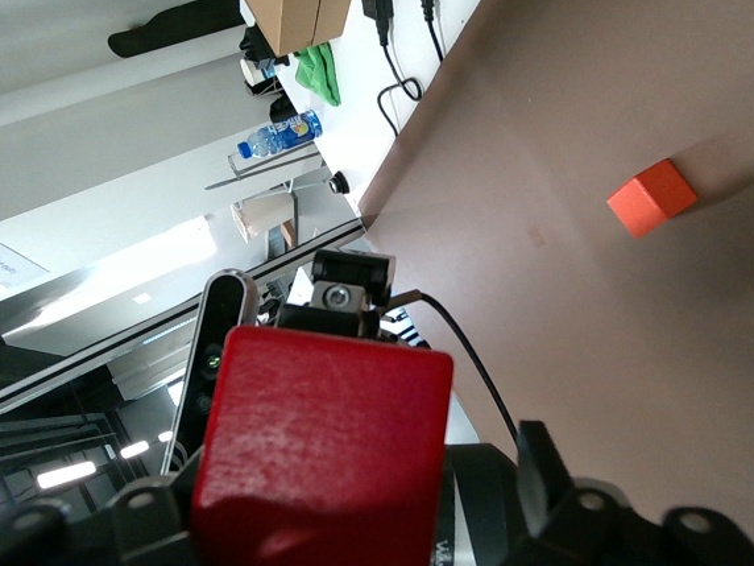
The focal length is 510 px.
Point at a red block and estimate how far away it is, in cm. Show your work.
Pixel: (657, 193)
Opposite edges: (622, 222), (680, 177)
Size in the image = √((680 − 622)² + (222 − 177)²) = 73 px
Actual size ≈ 6.6 cm
Depth = focal length × actual size ÷ size in the image = 510 × 6.6 ÷ 73 = 46.1 cm
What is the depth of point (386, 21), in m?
0.777
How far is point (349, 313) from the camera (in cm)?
17.7
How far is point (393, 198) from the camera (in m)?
1.092
